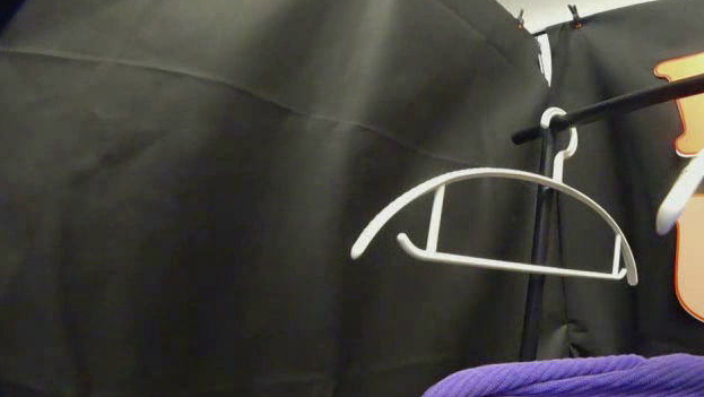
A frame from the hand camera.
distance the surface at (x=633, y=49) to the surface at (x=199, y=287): 102.7 cm
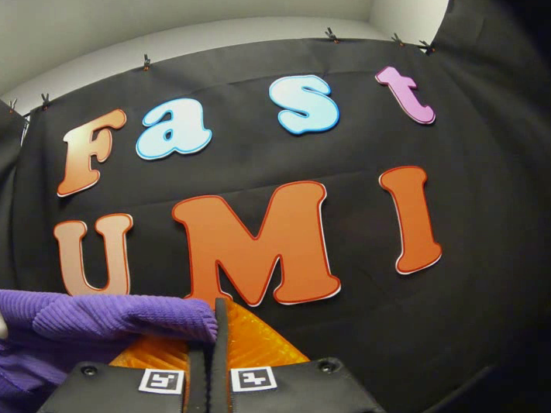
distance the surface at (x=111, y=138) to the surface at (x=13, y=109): 62.1 cm
